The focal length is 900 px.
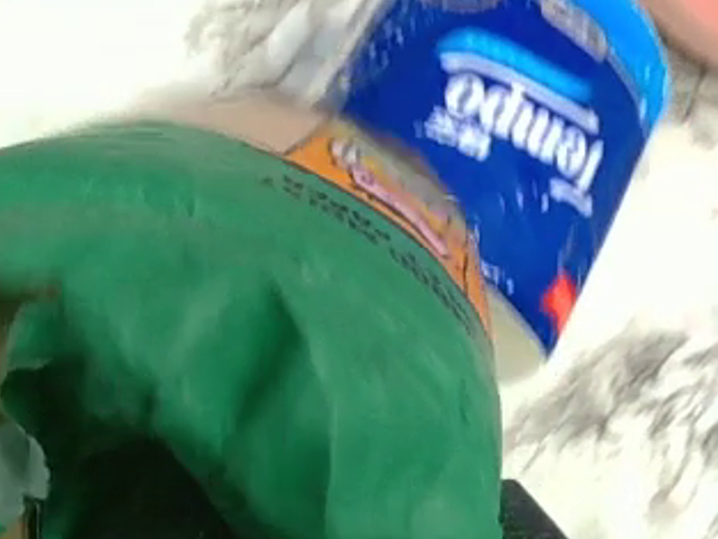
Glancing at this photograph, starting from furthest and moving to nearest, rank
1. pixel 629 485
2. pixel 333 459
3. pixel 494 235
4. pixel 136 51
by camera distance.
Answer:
pixel 629 485 > pixel 136 51 > pixel 494 235 > pixel 333 459

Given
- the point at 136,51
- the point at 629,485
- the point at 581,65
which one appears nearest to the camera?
the point at 581,65

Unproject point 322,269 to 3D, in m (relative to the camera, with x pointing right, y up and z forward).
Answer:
(-0.004, 0.000, 0.099)

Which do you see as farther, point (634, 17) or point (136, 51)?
point (136, 51)

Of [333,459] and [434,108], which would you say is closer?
[333,459]

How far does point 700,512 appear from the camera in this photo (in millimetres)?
387

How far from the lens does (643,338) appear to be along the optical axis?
389mm

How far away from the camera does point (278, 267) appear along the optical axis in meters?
0.10

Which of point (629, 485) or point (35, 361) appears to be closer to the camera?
point (35, 361)

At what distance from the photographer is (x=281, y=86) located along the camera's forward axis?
33.5 centimetres

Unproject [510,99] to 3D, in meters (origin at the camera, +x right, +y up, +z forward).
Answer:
(0.041, 0.045, 0.247)

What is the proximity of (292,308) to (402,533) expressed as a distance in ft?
0.09

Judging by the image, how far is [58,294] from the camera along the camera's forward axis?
87 millimetres

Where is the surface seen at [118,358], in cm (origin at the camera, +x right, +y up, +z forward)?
(-2.2, -0.8, 8.5)

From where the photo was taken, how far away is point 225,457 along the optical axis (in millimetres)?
88

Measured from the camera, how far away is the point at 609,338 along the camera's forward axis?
380 millimetres

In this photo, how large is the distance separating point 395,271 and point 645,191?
32.1 centimetres

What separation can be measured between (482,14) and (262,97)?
10.3 cm

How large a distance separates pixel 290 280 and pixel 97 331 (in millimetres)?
20

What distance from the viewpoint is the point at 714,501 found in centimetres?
39.2

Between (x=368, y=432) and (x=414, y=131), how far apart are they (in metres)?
0.16

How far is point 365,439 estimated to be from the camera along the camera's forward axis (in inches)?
3.59
